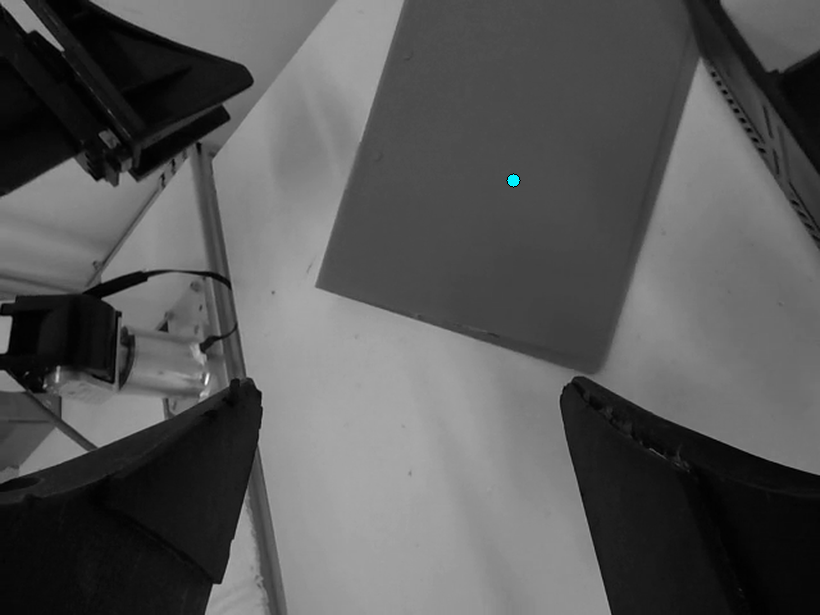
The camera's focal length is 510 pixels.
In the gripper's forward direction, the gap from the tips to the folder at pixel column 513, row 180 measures 19.5 cm.
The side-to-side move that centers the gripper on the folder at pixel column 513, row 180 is 6.6 cm to the right.
